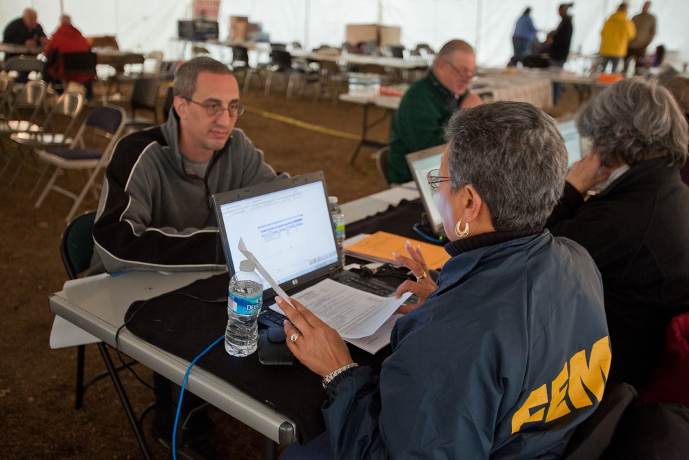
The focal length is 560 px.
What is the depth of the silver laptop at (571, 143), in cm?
320.7
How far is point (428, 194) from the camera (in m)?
2.246
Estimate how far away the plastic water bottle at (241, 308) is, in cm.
131.8
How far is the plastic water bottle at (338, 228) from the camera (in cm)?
190.9
